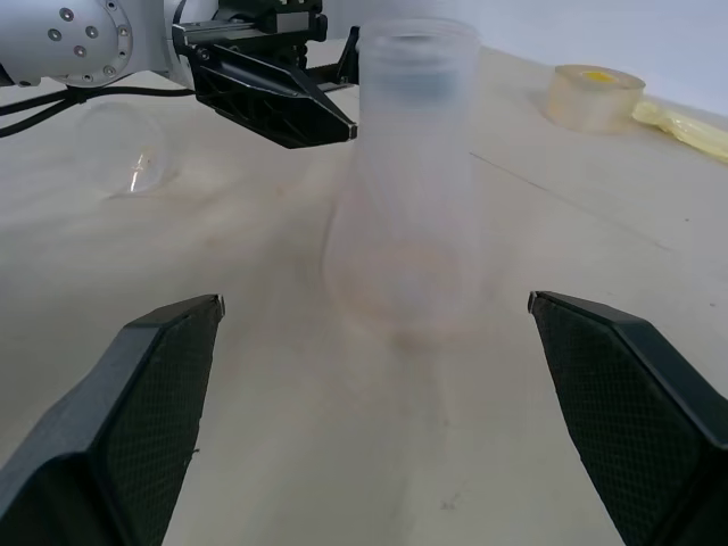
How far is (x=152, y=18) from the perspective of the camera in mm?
222

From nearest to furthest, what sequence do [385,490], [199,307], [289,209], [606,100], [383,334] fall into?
[199,307] → [385,490] → [383,334] → [289,209] → [606,100]

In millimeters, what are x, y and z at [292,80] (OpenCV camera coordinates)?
(-25, -74, 173)

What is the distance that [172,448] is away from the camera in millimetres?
72

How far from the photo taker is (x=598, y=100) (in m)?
0.461

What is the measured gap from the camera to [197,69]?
19.0cm

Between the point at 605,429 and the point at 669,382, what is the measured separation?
0.050 ft

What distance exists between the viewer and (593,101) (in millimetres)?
463

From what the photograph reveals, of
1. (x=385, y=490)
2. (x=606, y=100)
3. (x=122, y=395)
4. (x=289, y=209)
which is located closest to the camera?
(x=122, y=395)

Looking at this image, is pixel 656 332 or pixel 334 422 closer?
pixel 656 332

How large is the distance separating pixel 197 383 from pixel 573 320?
0.236 feet

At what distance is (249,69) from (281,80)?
0.017 meters

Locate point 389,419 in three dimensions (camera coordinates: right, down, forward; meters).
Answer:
(0.013, 0.061, 0.186)

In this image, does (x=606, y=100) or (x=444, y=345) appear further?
(x=606, y=100)

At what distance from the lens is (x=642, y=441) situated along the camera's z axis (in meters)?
0.065

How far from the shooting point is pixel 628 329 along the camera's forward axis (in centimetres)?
7.2

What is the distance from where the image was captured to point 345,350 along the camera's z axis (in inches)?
8.44

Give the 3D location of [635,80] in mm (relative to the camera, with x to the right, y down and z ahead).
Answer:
(300, -208, 480)

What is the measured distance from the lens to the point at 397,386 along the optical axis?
20.0 centimetres

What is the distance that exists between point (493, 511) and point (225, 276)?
0.177 meters

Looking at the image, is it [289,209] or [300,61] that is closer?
[300,61]

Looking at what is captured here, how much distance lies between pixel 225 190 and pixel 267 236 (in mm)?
69

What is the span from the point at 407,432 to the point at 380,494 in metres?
0.028
